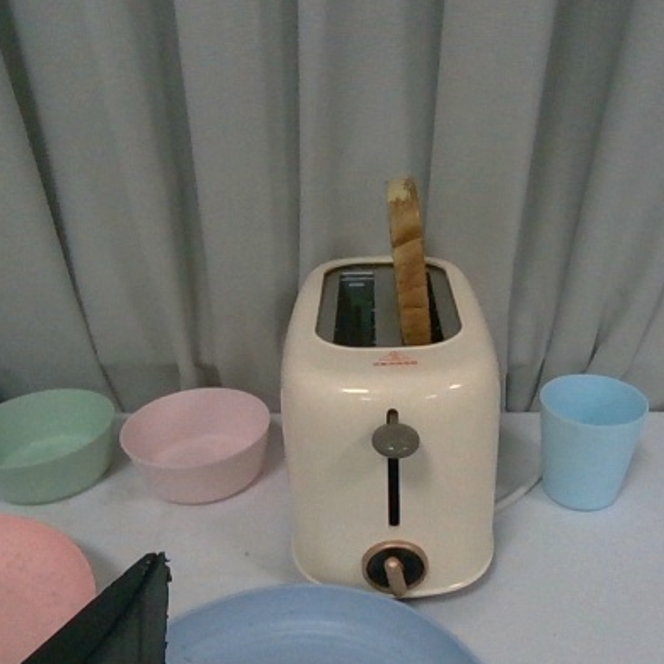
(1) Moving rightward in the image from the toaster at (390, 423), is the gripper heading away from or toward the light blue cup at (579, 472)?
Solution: toward
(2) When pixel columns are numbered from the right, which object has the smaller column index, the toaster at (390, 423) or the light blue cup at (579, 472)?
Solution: the light blue cup
